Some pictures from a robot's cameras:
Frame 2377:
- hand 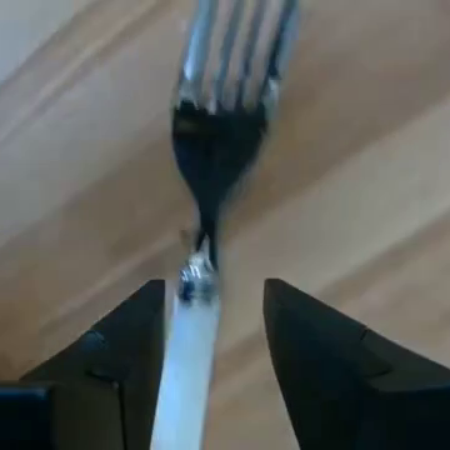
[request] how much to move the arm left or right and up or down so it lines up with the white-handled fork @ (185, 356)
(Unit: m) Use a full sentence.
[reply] The lateral and vertical move bringing the gripper in line with the white-handled fork @ (185, 356) is 0.009 m to the left and 0.021 m down.
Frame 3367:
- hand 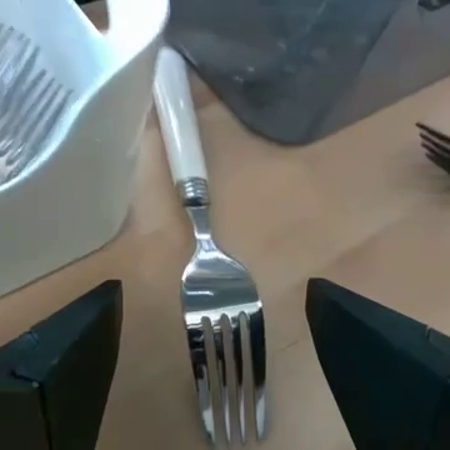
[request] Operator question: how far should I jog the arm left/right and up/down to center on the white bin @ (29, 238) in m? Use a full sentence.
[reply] Aiming the tool tip at the white bin @ (29, 238) without moving forward requires 0.054 m to the left and 0.013 m up.
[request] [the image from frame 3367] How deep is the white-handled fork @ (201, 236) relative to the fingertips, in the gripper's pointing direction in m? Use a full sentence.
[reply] The forward distance from the fingertips along the approach axis to the white-handled fork @ (201, 236) is 0.043 m.
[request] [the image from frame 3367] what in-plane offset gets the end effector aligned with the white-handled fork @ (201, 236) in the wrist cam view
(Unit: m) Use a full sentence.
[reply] To point right at the white-handled fork @ (201, 236), I need to shift 0.003 m to the left and 0.002 m up.
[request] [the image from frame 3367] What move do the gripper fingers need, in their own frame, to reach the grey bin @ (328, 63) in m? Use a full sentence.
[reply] In the end effector's own frame, reaching the grey bin @ (328, 63) takes a move of 0.044 m to the right, 0.062 m up and 0.065 m forward.
